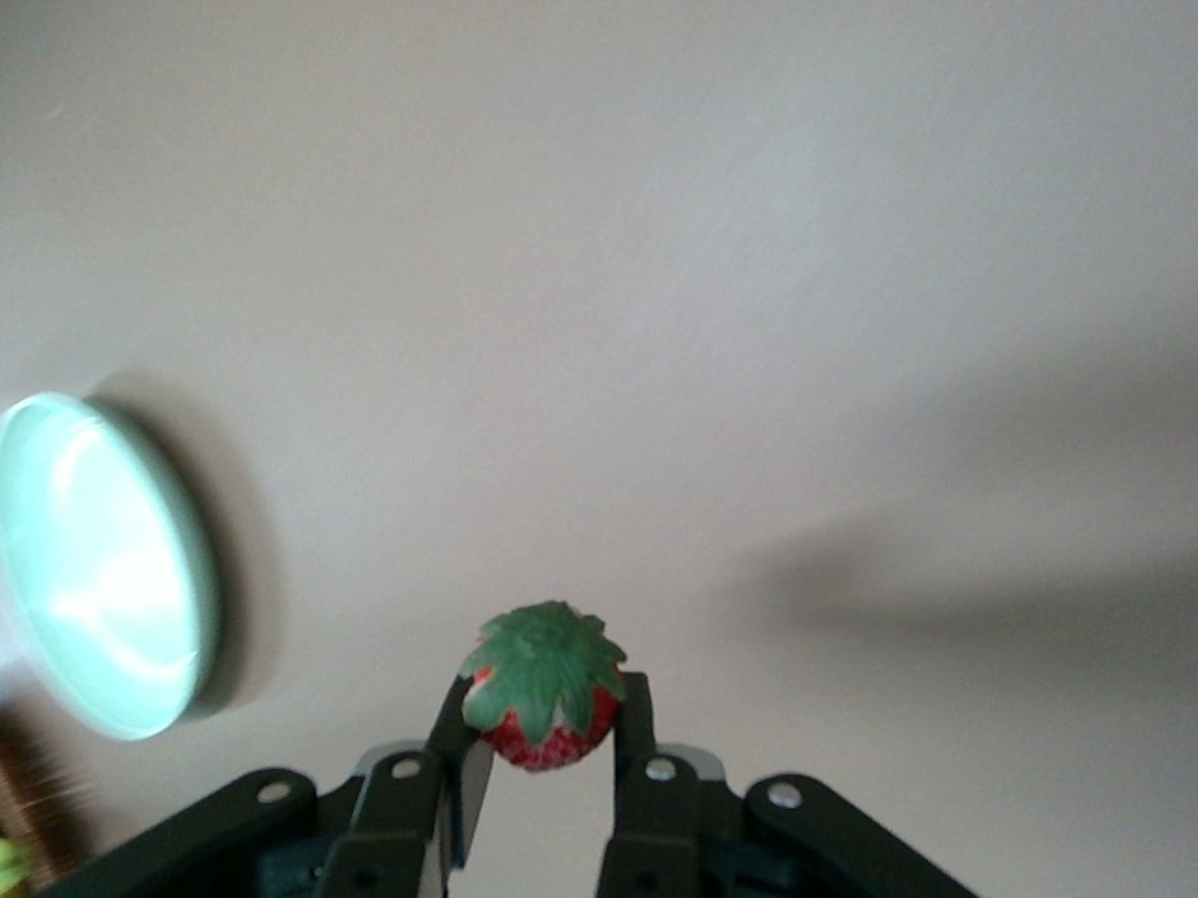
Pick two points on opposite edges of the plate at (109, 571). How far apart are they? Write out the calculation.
Physical size ≈ 19.6 cm
Edge pixels: (68, 397), (148, 735)
Size in the image = √((148 − 68)² + (735 − 397)²) = 347 px
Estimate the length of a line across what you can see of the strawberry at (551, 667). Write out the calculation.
Physical size ≈ 3.3 cm
Edge pixels: (506, 758), (578, 614)
Size in the image = √((578 − 506)² + (758 − 614)²) = 161 px
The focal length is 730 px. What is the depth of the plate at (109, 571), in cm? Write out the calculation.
Depth = focal length × physical size / size in the image = 730 × 19.6 / 347 = 41.2 cm
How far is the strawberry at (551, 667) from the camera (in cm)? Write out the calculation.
Depth = focal length × physical size / size in the image = 730 × 3.3 / 161 = 15.0 cm
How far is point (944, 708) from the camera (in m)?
0.222
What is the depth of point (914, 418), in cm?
21.0
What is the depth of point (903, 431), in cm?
21.2
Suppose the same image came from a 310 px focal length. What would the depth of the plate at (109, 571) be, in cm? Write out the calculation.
Depth = focal length × physical size / size in the image = 310 × 19.6 / 347 = 17.5 cm
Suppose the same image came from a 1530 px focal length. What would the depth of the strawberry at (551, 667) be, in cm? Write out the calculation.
Depth = focal length × physical size / size in the image = 1530 × 3.3 / 161 = 31.4 cm
